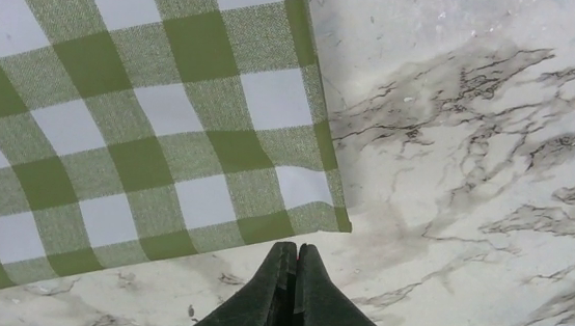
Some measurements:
d_depth(the point at (553, 295), the point at (348, 318)): 19 cm
camera-nearest of the point at (301, 142) and the point at (512, 262): the point at (301, 142)
distance between the point at (18, 154) and the point at (409, 15): 19 cm
the point at (409, 15) observed depth: 18 cm
camera depth of the point at (18, 154): 22 cm
Distance (the point at (512, 262), the point at (255, 79)): 19 cm
measured depth of the point at (255, 79): 19 cm
